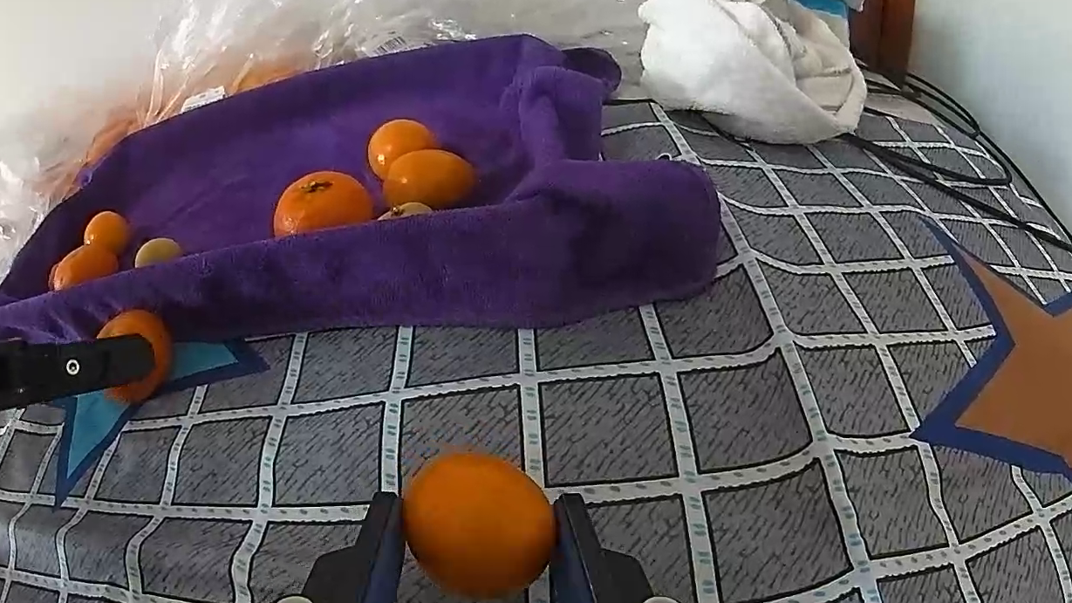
The similar orange @ (478, 524) measures 33 mm across.
Looking at the purple terry towel @ (561, 233) and the similar orange @ (478, 524), the one further back is the purple terry towel.
The distance between the lens and the white cloth @ (730, 48) is 205 mm.
